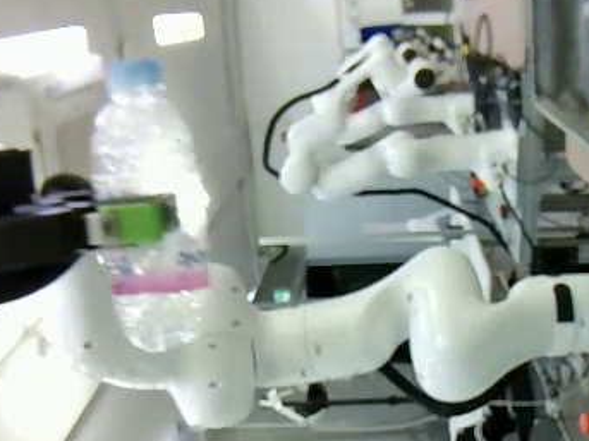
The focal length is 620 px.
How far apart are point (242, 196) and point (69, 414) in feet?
11.756

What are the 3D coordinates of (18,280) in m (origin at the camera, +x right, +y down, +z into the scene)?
(-0.170, 0.032, 0.360)

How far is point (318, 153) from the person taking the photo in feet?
6.041

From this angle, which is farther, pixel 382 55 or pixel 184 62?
pixel 184 62

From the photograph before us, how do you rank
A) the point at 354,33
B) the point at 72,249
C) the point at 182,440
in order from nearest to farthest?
the point at 72,249
the point at 182,440
the point at 354,33

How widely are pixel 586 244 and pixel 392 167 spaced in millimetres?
695

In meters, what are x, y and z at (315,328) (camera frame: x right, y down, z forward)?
(0.026, 0.139, 0.803)

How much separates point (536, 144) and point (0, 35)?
207.6 cm

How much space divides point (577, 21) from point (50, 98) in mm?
2460

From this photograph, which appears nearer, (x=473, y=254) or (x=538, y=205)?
(x=473, y=254)

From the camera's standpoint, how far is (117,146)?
1.130ft

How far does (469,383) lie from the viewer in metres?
0.747

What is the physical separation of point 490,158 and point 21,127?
6.045ft

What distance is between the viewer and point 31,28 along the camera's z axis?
256.9 centimetres

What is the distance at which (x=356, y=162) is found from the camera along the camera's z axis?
1862 millimetres

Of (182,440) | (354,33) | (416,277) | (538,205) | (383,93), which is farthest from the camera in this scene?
(354,33)

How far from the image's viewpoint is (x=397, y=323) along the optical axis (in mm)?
824

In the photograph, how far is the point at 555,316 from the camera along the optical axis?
76.3cm

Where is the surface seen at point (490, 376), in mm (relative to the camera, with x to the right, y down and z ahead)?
(248, 197, 757)

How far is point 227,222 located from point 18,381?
325.2 cm

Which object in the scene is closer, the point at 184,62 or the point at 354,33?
the point at 184,62

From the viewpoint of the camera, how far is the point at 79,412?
2.671m

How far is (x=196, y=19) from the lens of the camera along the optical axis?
15.917ft
